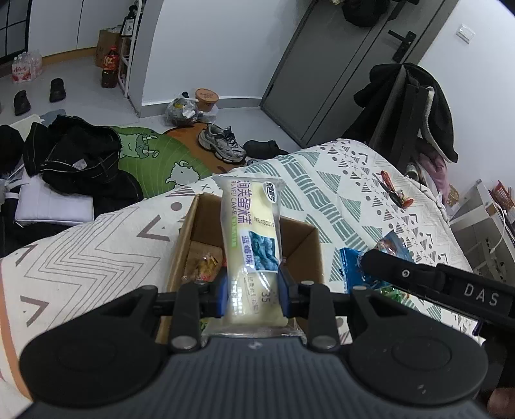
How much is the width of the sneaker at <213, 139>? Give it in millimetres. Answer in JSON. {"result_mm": 138}
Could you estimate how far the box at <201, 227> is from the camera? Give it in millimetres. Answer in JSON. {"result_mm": 307}
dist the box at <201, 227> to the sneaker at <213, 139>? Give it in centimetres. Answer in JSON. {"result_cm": 89.9}
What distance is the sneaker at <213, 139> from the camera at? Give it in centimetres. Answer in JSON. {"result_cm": 111.1}
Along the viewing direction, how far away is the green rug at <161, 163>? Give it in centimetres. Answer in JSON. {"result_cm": 99.8}
